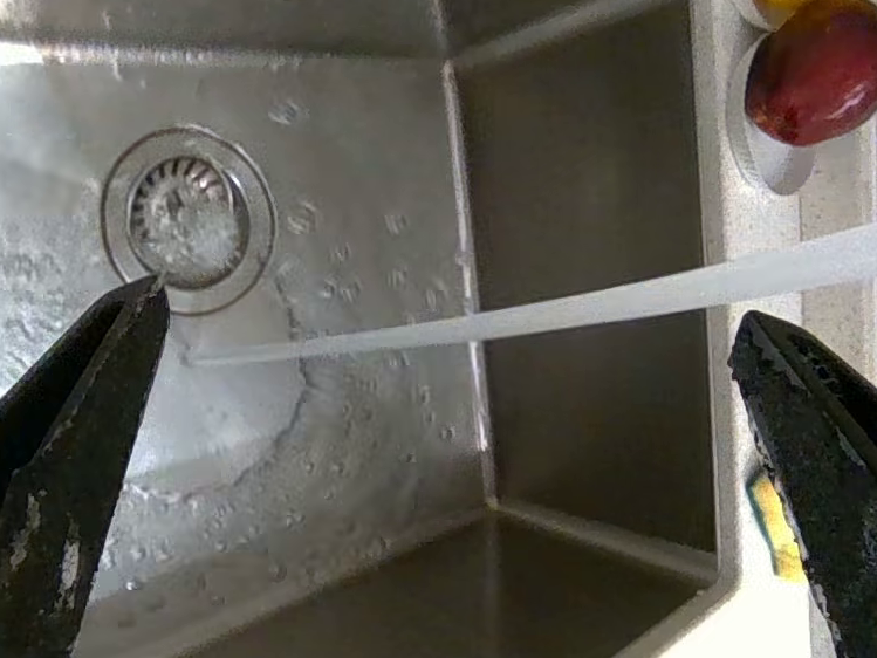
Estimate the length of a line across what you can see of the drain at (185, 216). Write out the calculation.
Real size ≈ 11.9 cm
Edge pixels: (113, 168), (263, 267)
Size in the image = √((263 − 113)² + (267 − 168)²) = 180 px
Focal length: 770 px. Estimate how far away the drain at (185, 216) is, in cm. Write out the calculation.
Depth = focal length × real size / size in the image = 770 × 11.9 / 180 = 50.9 cm
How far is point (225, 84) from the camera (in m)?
0.514
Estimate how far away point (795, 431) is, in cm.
10.3
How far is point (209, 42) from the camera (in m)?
0.486
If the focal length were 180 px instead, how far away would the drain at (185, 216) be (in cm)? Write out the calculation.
Depth = focal length × real size / size in the image = 180 × 11.9 / 180 = 11.9 cm
